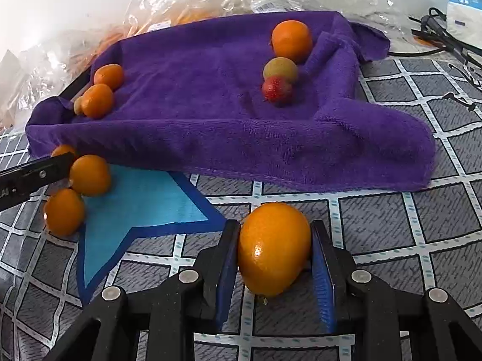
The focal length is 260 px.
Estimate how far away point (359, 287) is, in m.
0.07
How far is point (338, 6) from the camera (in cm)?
30.6
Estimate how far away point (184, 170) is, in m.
0.16
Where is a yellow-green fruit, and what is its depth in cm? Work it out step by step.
Pixel: (284, 68)
Endpoints: (264, 67), (298, 71)
Apparent size = sqrt((298 - 264)^2 + (71 - 67)^2) = 34 px
True size: about 2.7 cm
Distance from the camera = focal length * true size / apparent size = 260 * 2.7 / 34 = 20.6 cm
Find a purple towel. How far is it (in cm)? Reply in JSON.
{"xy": [191, 107], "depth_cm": 20.7}
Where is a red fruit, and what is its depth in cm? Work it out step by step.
Pixel: (277, 90)
Endpoints: (261, 89), (292, 89)
Apparent size = 292 - 261 = 31 px
True size: about 2.2 cm
Distance from the camera = focal length * true size / apparent size = 260 * 2.2 / 31 = 18.5 cm
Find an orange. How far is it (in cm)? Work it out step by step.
Pixel: (275, 236)
Endpoints: (238, 242), (308, 256)
Apparent size = sqrt((308 - 238)^2 + (256 - 242)^2) = 71 px
True size: about 2.9 cm
Distance from the camera = focal length * true size / apparent size = 260 * 2.9 / 71 = 10.6 cm
